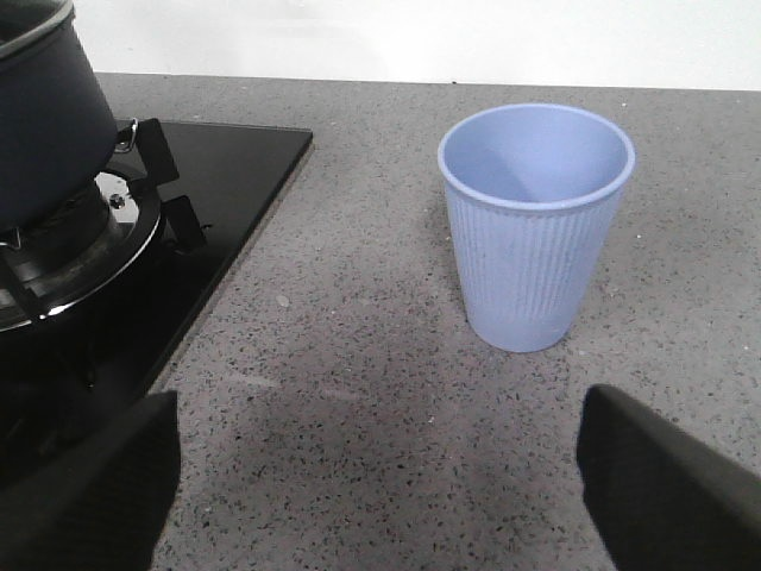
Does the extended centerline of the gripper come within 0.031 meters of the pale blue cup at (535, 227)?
no
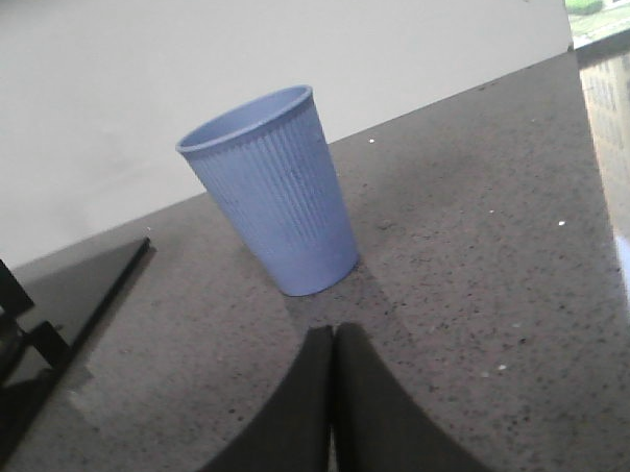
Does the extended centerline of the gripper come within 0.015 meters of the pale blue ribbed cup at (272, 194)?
no
